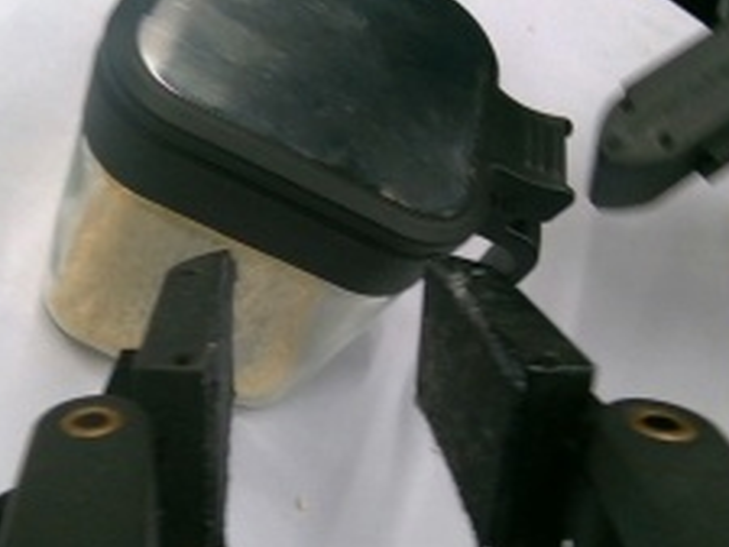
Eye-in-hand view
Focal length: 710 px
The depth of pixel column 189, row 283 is 9.3 centimetres.
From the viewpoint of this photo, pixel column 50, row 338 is 16.7 centimetres away.
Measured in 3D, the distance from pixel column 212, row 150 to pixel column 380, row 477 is 11.6 centimetres.
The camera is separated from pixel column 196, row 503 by 7.3 centimetres.
